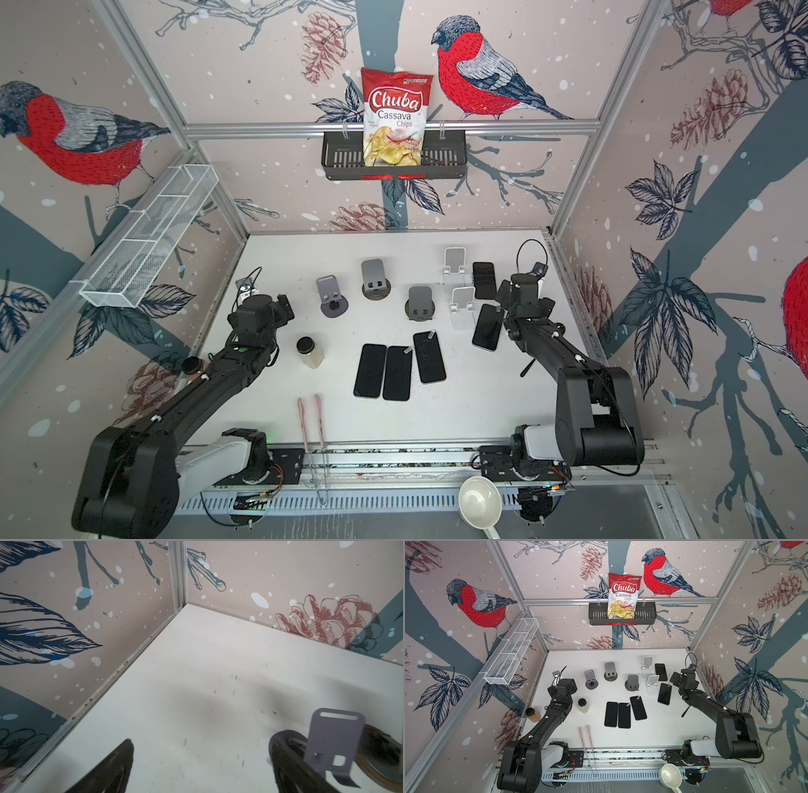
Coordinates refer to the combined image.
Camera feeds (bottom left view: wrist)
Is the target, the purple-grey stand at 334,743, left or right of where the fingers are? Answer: Right.
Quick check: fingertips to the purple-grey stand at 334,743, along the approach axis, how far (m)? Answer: 0.050 m.
